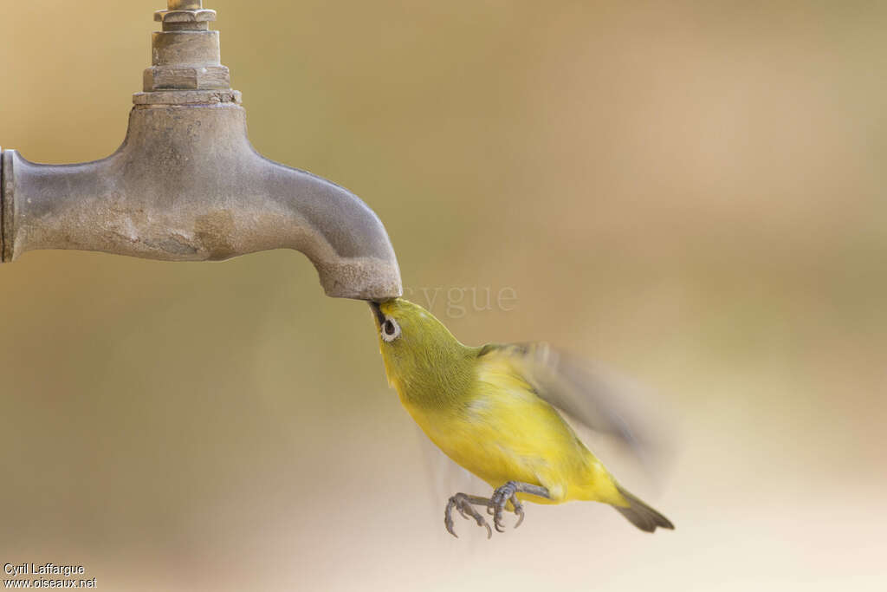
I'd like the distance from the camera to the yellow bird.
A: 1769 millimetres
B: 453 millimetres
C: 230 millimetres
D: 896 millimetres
B
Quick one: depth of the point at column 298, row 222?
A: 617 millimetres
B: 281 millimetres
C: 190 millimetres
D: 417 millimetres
D
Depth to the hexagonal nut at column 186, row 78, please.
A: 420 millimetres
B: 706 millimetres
A
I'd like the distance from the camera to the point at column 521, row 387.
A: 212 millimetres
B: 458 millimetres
B
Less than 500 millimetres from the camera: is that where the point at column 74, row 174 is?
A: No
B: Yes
B
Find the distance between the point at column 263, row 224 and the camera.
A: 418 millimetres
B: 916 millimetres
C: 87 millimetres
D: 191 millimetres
A
